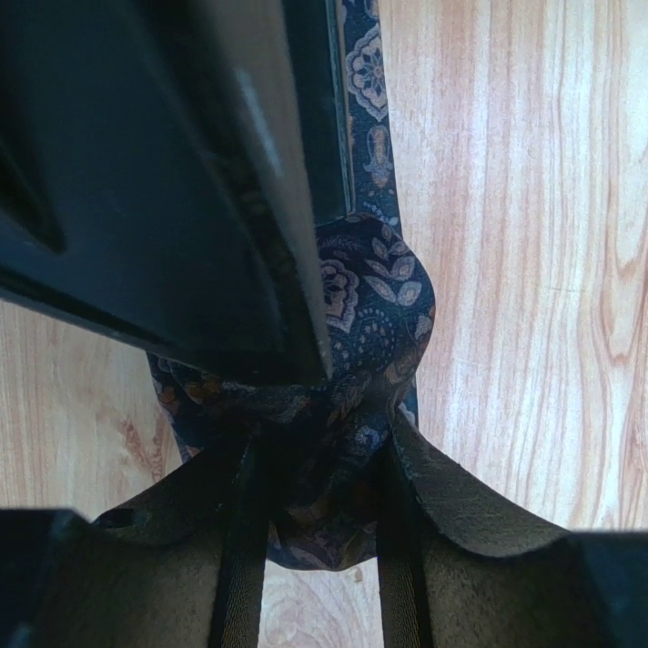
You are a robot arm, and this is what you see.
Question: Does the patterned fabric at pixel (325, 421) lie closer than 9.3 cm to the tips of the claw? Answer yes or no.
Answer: yes

